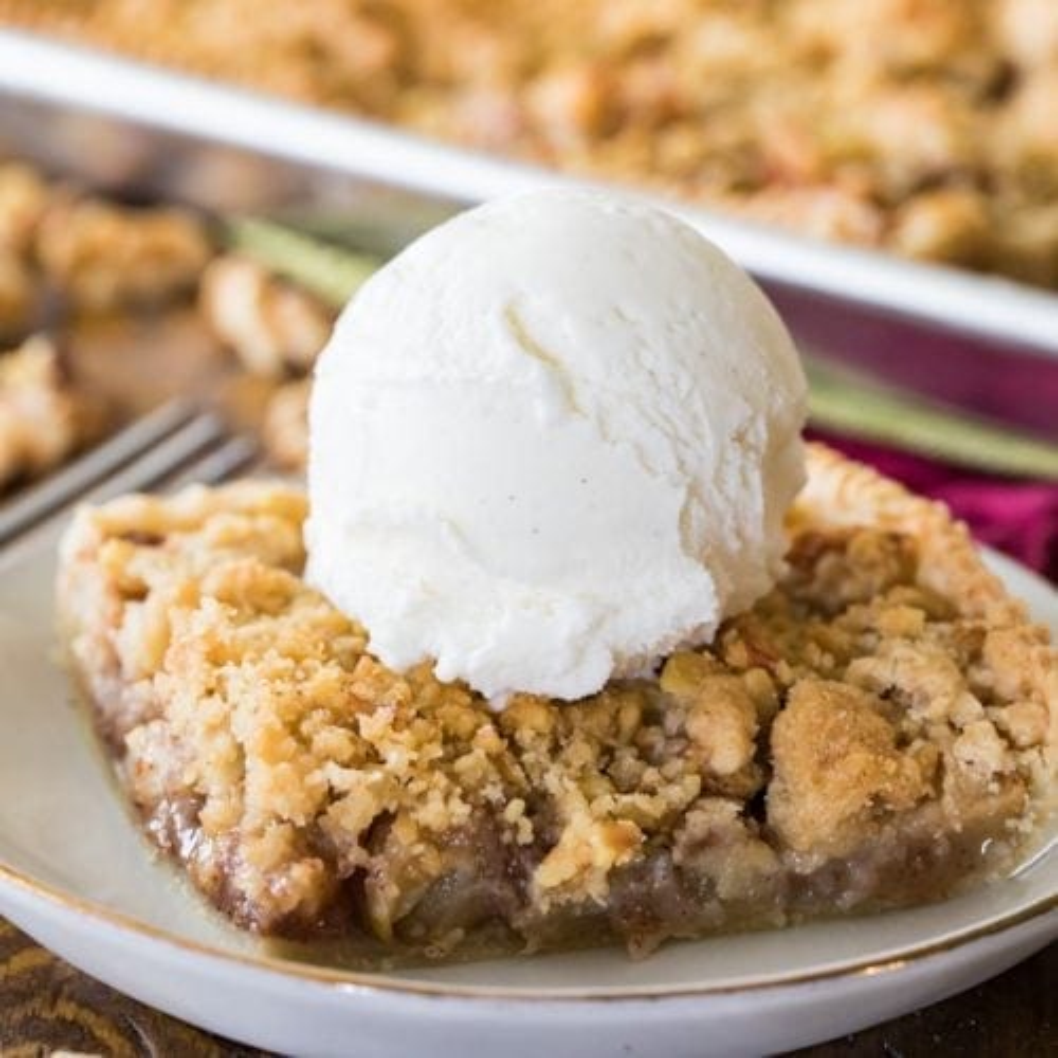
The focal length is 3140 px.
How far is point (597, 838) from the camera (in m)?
0.320
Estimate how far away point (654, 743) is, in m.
0.332
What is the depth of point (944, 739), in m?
0.333
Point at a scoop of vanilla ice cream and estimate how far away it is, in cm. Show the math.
Location: (553, 445)
Edges: (362, 623), (739, 271)
Size in pixels = sqrt((739 - 362)^2 + (623 - 271)^2) = 516 px
Physical size: about 5.5 cm
Depth = focal length * physical size / size in pixels = 3140 * 5.5 / 516 = 33.5 cm
